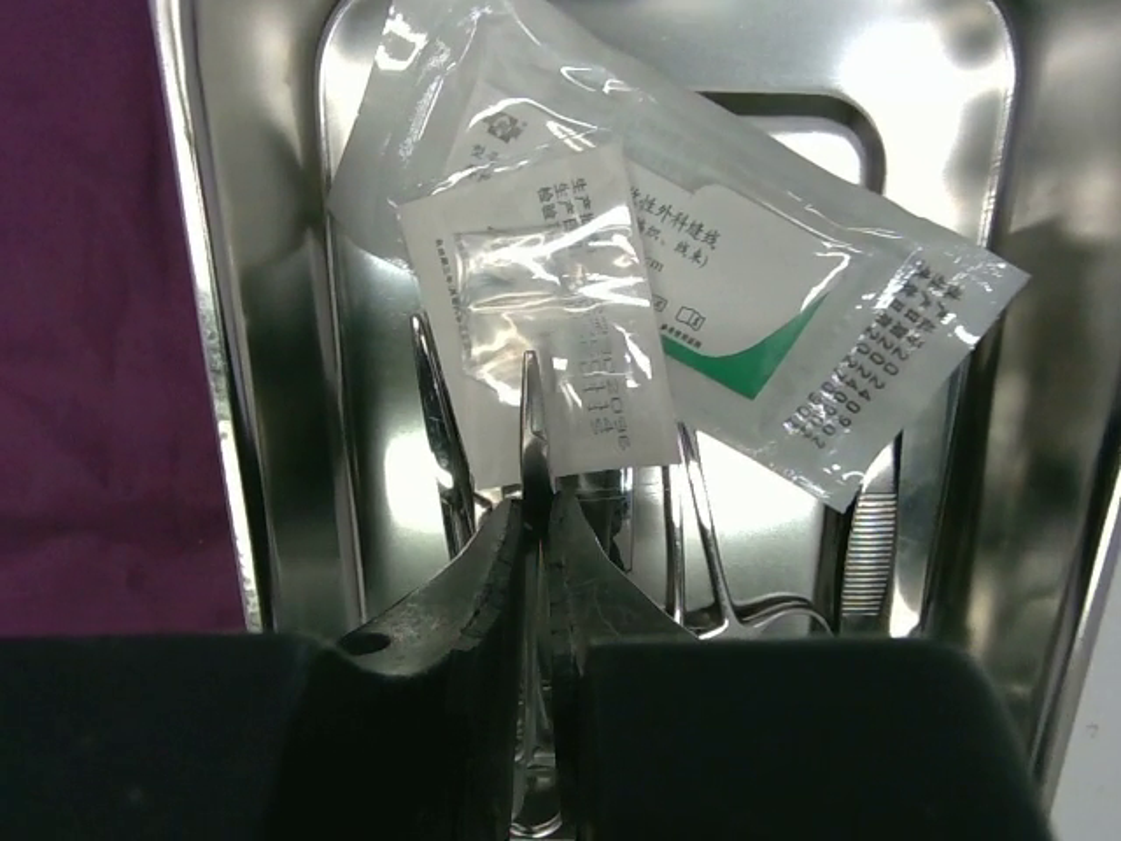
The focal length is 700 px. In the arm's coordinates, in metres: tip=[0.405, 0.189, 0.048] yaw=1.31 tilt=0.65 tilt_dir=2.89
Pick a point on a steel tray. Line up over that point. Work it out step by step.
Steel tray: at (230, 351)
Spot straight below the gripper: (542, 490)
Error right in the image ≈ -0.052 m
Error up in the image ≈ 0.039 m
Image right, in the arm's axes = (cos(yaw), sin(yaw)) = (cos(1.31), sin(1.31)) = (0.258, 0.966)
Image up, in the arm's axes = (-sin(yaw), cos(yaw)) = (-0.966, 0.258)
Move = error right × image right + error up × image up = -0.052 × (0.258, 0.966) + 0.039 × (-0.966, 0.258) = (-0.051, -0.040) m
New position = tip + move = (0.405, 0.189) + (-0.051, -0.040) = (0.354, 0.149) m
Distance to move = √((-0.051)² + (-0.040)²) = 0.065 m
Already lined up (within 0.02 m)? 0.065 ≥ 0.02, so no
